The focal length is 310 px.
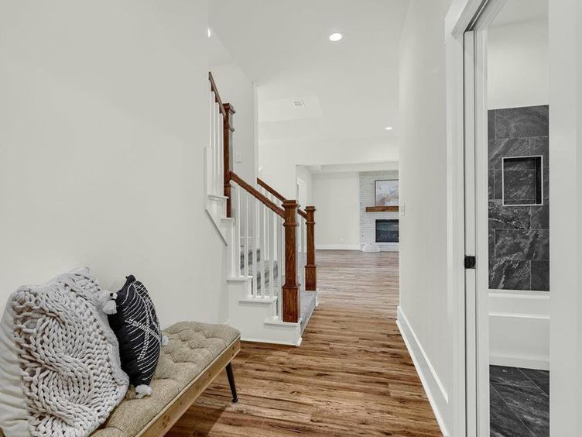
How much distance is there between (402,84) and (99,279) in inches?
118

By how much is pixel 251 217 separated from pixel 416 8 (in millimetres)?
2721

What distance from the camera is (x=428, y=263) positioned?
2067 mm

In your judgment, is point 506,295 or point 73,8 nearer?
point 73,8

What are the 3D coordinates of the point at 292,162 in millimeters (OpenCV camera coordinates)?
(5, -1326, 7437)

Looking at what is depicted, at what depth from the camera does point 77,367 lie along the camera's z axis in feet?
3.06

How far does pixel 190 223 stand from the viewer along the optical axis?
7.29 feet

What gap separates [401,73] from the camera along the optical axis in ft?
10.4

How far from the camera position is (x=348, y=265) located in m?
7.29

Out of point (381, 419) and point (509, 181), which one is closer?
point (381, 419)

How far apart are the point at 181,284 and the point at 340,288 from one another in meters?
3.30

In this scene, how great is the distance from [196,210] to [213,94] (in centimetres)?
107

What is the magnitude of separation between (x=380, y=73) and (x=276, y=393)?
12.1ft

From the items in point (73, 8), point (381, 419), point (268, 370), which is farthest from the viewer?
point (268, 370)

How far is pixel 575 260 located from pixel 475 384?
113cm

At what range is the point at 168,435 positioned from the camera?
61.5 inches

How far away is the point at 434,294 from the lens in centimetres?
192

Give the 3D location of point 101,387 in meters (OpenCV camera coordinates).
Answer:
(-0.63, 0.56, 1.00)

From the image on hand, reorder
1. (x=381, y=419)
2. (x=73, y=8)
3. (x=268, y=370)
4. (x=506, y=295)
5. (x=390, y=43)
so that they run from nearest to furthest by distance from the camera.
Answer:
(x=73, y=8) < (x=381, y=419) < (x=268, y=370) < (x=506, y=295) < (x=390, y=43)

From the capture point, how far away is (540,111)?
2762 millimetres

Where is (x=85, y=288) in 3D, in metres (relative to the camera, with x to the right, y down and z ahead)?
(-0.80, 0.27, 1.16)

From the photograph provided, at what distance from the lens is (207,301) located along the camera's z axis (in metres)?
2.42

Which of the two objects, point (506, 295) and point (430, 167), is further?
point (506, 295)
